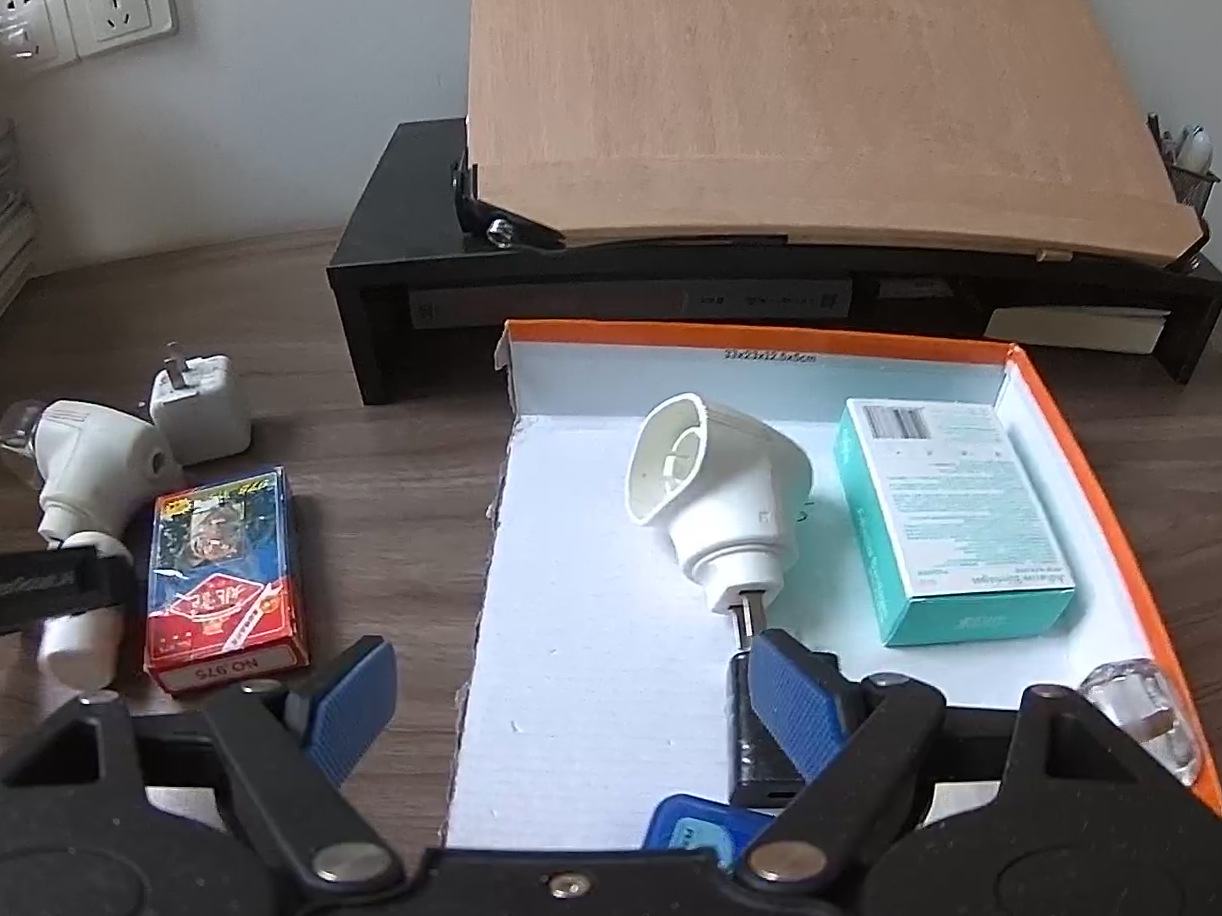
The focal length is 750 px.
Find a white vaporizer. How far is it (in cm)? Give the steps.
Pixel: (715, 506)
Edges: (685, 576), (747, 415)
Span in pixels = √((747 − 685)² + (576 − 415)²) = 173 px
Actual span ≈ 5.6 cm
Distance = focal length × actual span / span in pixels = 750 × 5.6 / 173 = 24.3 cm
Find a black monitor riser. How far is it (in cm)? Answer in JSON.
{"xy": [767, 263], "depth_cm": 29.6}
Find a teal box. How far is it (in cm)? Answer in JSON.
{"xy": [956, 516], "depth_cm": 23.8}
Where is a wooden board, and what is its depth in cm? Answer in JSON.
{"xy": [795, 57], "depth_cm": 30.7}
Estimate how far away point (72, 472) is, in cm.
25.6
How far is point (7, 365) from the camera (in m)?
0.396
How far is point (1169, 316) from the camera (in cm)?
34.0
